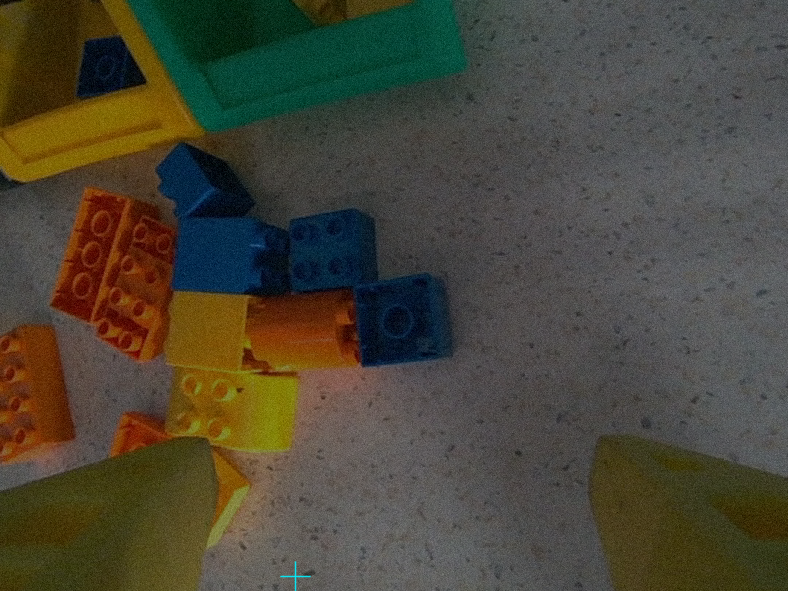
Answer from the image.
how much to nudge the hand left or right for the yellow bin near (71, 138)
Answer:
Left by 15.7 cm.
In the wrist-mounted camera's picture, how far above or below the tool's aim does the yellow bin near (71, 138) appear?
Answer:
Up by 0.1 cm.
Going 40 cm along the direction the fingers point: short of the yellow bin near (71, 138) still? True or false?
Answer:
False.
